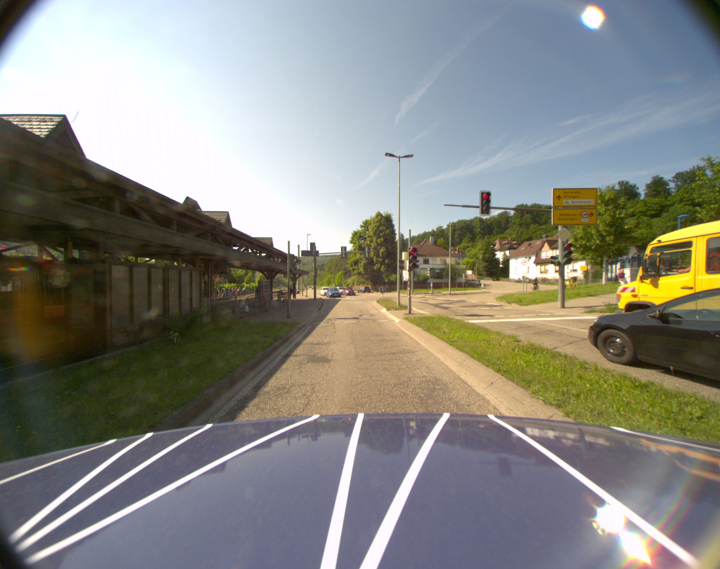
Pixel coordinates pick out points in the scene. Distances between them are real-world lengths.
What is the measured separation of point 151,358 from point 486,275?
8482cm

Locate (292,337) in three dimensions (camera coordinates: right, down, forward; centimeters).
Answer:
(-219, 161, 806)

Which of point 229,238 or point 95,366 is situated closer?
point 95,366

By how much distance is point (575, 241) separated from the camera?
2291cm

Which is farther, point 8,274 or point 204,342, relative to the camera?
point 8,274

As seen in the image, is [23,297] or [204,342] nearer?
[204,342]

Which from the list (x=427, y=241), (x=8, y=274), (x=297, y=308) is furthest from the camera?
(x=427, y=241)

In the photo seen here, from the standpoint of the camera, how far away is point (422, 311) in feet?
48.7

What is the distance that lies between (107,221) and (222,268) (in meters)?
7.94

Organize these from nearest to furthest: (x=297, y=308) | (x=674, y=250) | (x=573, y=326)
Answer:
(x=674, y=250), (x=573, y=326), (x=297, y=308)

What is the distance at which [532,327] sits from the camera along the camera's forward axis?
9.10m

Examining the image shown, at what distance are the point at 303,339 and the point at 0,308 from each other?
13459 mm

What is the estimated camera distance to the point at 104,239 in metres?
5.25

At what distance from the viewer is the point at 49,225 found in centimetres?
430

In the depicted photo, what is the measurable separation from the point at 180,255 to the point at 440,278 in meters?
51.0

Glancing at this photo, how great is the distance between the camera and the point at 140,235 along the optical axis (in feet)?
20.1

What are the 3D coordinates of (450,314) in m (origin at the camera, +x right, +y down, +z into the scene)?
(4.69, 1.43, 13.33)

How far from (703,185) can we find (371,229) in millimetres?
44565

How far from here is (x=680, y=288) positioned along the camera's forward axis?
5.66 meters

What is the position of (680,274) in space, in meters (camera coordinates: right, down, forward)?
(8.29, -0.34, 6.58)

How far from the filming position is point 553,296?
18652mm

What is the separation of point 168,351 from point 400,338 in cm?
628

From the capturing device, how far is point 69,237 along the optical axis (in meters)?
5.18
